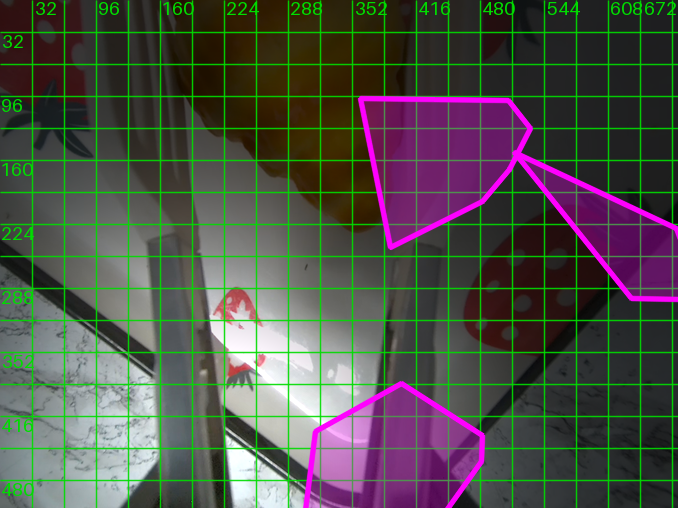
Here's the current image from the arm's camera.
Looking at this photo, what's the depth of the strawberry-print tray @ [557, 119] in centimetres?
About 14.2cm.
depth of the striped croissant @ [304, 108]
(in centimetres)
About 8.3cm.
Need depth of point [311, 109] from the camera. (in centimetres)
About 8.4cm.
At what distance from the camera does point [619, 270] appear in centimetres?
About 14.2cm.
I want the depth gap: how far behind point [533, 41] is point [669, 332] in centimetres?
About 2.6cm.
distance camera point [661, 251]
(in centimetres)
About 15.7cm.
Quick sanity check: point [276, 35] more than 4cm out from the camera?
Yes.
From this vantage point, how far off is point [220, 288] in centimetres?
About 14.8cm.
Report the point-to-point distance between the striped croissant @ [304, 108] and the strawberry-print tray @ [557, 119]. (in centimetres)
About 11.5cm.
